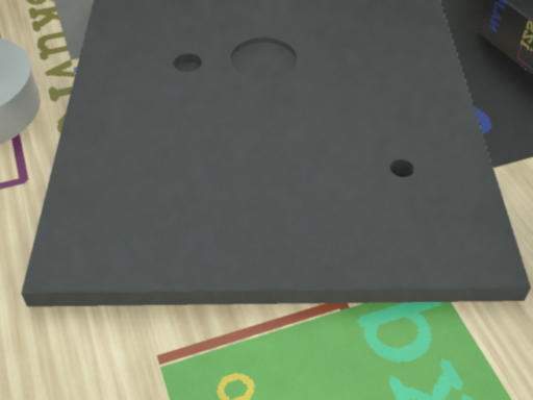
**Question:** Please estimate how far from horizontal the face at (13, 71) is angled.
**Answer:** 0°.

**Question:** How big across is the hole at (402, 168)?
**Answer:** 0.4 inches.

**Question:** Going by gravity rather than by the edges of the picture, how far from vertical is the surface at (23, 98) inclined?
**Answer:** 0°.

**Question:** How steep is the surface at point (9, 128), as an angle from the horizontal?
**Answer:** 90°.

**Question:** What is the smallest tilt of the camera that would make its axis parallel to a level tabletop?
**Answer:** 49°.

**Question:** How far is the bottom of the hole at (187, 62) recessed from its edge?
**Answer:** 0.2 inches.

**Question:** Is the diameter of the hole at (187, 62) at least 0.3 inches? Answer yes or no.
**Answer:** Yes.

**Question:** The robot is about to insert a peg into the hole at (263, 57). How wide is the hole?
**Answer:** 1.3 inches.

